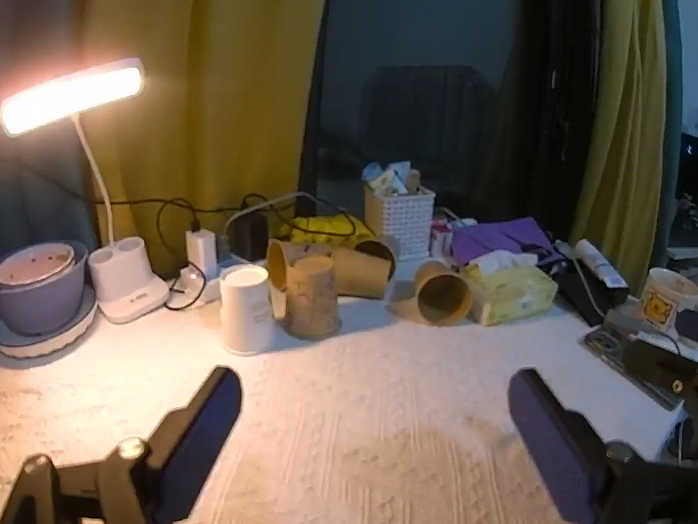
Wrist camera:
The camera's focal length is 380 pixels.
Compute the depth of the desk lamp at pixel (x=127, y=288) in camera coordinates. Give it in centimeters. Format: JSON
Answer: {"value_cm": 44.0}
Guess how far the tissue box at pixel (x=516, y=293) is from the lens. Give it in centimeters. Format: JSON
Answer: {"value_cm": 46.7}
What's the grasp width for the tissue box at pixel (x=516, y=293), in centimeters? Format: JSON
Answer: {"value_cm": 7.1}
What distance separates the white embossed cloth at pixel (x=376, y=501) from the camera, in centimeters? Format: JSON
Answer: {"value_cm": 24.7}
